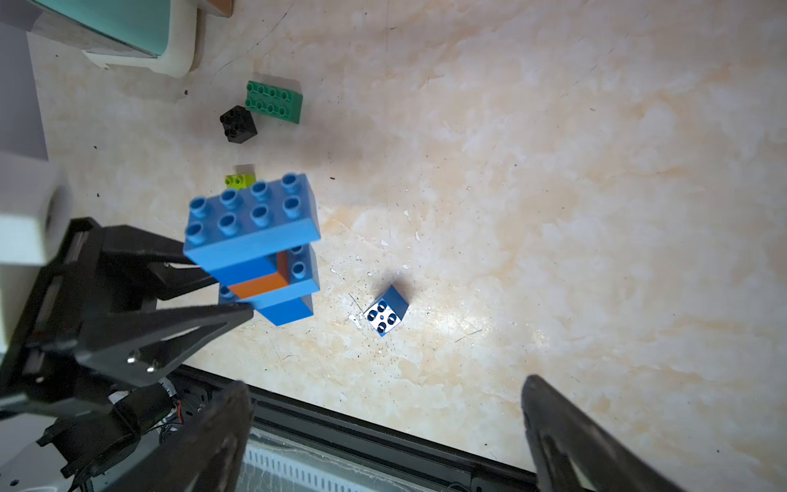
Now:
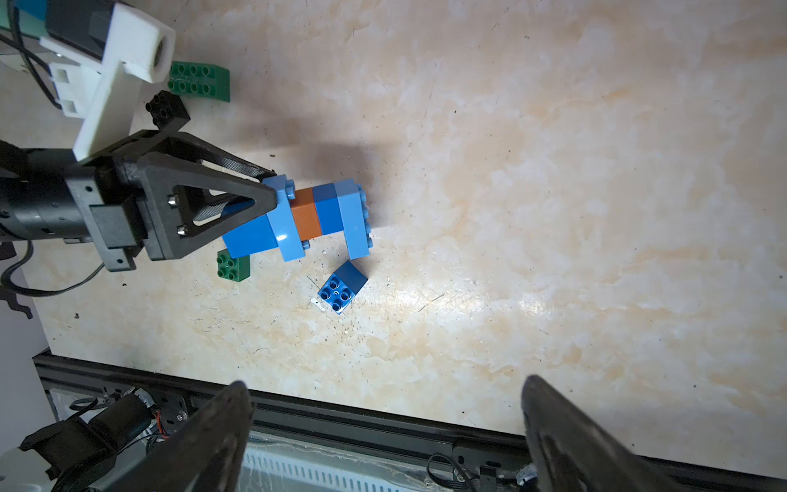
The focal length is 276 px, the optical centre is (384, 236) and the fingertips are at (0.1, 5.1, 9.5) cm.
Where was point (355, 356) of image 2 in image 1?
[385, 376]
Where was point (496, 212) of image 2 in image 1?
[543, 262]
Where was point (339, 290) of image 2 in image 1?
[385, 314]
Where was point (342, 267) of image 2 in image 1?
[388, 292]
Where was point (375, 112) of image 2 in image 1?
[438, 154]
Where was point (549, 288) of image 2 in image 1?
[585, 339]
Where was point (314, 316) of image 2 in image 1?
[350, 332]
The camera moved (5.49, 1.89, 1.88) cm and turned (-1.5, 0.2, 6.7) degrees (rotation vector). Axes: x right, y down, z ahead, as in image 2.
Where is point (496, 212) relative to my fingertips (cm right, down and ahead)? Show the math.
Same point in image 1: (543, 262)
Lens distortion: small
With the camera's turn undone = (543, 262) rotated by (1.5, -0.2, -6.7) degrees = (543, 236)
Parallax in x = 543 − 496 = 47 px
Pixels from centre = 543 − 384 = 159 px
Depth = (focal length × move right − pixels from centre × move ahead) ÷ parallax = (276 × 5.49 − 159 × 1.88) ÷ 47 = (1515.24 − 298.92) ÷ 47 = 1216.32 ÷ 47 = 25.9 cm
Right of the camera ≈ 10.6 cm
Down from the camera ≈ -2.1 cm
From the fingertips = (right, down, depth) − fingertips = (10.6, -2.1, 25.9) − (0.1, 5.1, 9.5) = (10.5, -7.2, 16.4) cm
Between the fingers? no
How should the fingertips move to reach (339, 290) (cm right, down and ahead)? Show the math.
Same point in image 1: (385, 314)
Lens distortion: small
With the camera's turn undone = (385, 314) rotated by (1.5, -0.2, -6.7) degrees = (393, 306)
Parallax in x = 393 − 339 = 54 px
Pixels from centre = 393 − 384 = 9 px
Depth = (focal length × move right − pixels from centre × move ahead) ÷ parallax = (276 × 5.49 − 9 × 1.88) ÷ 54 = (1515.24 − 16.92) ÷ 54 = 1498.32 ÷ 54 = 27.7 cm
Right of the camera ≈ -4.6 cm
Down from the camera ≈ 5.0 cm
From the fingertips = (right, down, depth) − fingertips = (-4.6, 5.0, 27.7) − (0.1, 5.1, 9.5) = (-4.7, -0.1, 18.2) cm
Between the fingers? no
